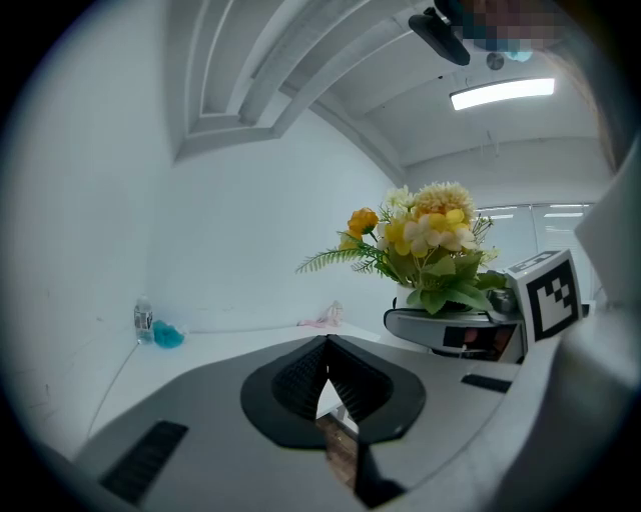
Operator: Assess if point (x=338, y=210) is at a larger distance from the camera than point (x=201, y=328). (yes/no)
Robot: Yes
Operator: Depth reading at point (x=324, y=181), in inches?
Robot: 40.2 inches
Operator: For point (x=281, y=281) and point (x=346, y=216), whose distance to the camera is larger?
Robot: Point (x=346, y=216)
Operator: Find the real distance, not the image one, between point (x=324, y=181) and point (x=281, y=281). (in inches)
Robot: 29.5 inches
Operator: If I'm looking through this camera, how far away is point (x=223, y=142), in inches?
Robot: 23.6 inches
